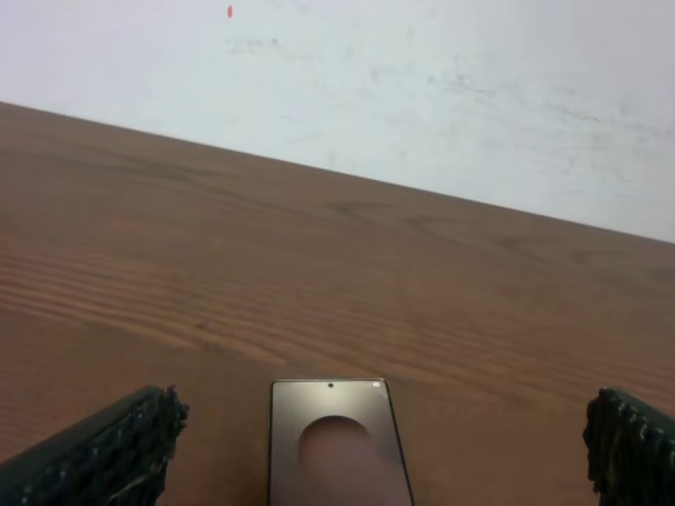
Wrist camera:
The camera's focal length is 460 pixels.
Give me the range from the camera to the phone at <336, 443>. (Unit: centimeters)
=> 27.6
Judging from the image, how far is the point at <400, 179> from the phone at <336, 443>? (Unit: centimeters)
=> 40.8
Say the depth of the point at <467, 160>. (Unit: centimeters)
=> 58.7
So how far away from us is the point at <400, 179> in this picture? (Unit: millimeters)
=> 612
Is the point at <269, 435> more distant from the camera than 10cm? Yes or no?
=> Yes.
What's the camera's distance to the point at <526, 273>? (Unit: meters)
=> 0.470
